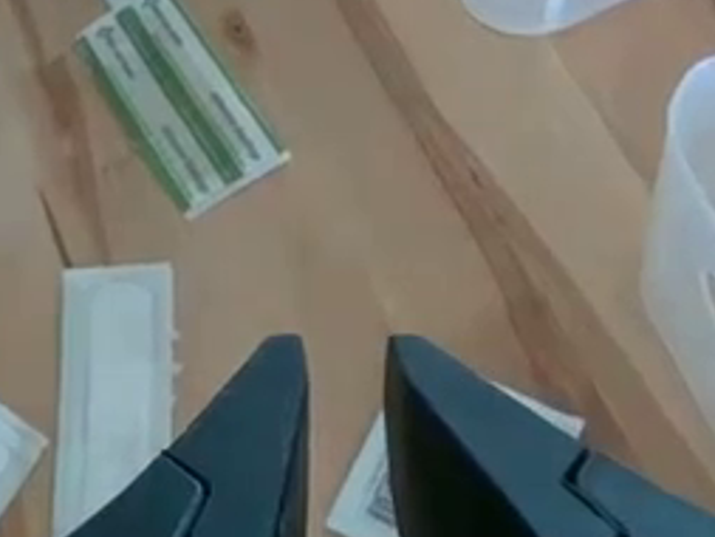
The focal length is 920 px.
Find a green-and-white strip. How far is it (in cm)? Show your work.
Pixel: (202, 134)
Opposite edges: (130, 132), (224, 70)
Span in the image = √((224 - 130)² + (132 - 70)²) = 113 px
Real span ≈ 3.9 cm
Depth = focal length · real span / span in the image = 920 · 3.9 / 113 = 31.8 cm
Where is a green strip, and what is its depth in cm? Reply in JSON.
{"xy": [100, 74], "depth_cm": 32.5}
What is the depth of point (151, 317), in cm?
28.3
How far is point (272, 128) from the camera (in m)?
0.305
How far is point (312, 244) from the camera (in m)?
0.286
